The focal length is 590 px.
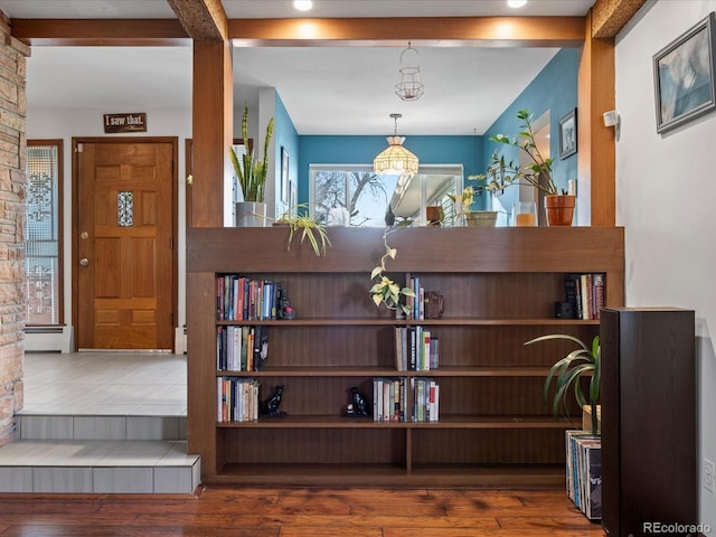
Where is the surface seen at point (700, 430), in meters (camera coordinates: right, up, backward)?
(1.41, -0.67, -2.43)

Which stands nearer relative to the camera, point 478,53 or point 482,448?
point 482,448

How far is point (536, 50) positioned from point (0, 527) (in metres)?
4.43

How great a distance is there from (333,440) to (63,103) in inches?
168

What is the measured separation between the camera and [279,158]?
18.1 feet

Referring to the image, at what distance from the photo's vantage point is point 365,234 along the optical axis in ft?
10.0

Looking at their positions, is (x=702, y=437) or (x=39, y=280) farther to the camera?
(x=39, y=280)

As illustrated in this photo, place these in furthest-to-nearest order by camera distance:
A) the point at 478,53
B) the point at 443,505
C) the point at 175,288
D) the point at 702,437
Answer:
the point at 175,288 → the point at 478,53 → the point at 443,505 → the point at 702,437

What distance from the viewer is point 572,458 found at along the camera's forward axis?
2.80 meters

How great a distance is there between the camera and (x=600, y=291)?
122 inches

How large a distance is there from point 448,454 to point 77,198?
170 inches

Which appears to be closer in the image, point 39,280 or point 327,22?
point 327,22

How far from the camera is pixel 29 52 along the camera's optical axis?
3.54 meters

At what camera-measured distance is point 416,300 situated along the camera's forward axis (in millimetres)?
3090

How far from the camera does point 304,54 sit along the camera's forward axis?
14.6ft

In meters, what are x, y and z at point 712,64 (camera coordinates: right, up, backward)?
(1.34, 0.77, -2.23)

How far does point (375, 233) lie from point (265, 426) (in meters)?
1.16

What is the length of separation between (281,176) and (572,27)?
122 inches

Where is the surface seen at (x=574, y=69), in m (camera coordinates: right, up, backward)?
(1.53, 1.40, -4.15)

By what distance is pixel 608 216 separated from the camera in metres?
3.18

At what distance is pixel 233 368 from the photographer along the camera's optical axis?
3.09 m

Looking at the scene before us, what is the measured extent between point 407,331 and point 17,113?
260 centimetres

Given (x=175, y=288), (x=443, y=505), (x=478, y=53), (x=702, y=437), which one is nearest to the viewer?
(x=702, y=437)
